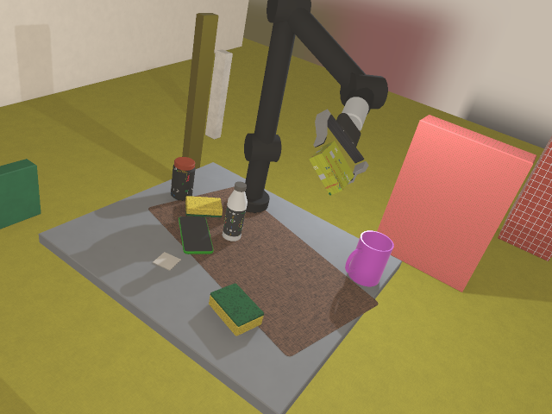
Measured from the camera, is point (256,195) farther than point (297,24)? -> yep
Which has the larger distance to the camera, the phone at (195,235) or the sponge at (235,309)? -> That would be the phone.
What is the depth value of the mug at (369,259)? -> It's about 1118 mm away.
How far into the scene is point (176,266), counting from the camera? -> Somewhere near 1083 mm.
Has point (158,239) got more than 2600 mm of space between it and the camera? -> nope
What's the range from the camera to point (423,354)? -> Close to 1959 mm.
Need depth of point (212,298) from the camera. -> Roughly 978 mm from the viewpoint.
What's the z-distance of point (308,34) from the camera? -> Approximately 1071 mm.
